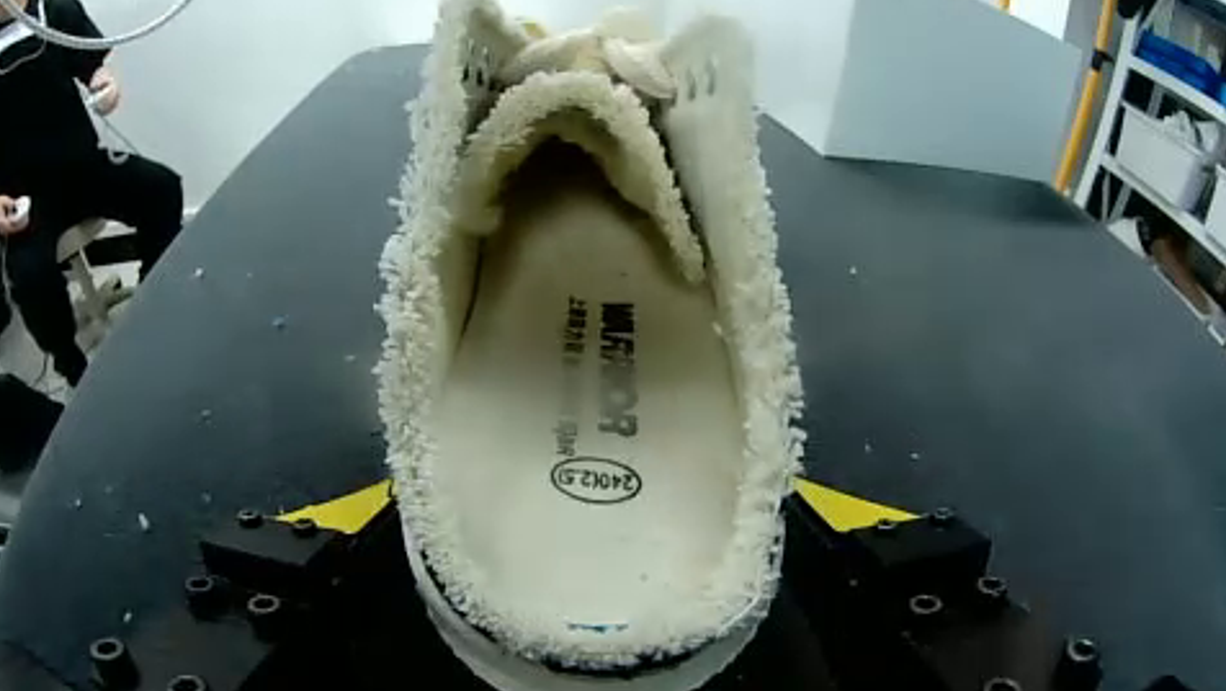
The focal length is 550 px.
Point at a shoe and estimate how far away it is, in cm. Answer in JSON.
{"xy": [601, 568], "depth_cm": 8.3}
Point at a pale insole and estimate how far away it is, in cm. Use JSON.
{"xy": [588, 426], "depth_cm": 10.9}
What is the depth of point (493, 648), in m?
0.067
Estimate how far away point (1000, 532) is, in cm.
11.4
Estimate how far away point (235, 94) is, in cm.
127.7
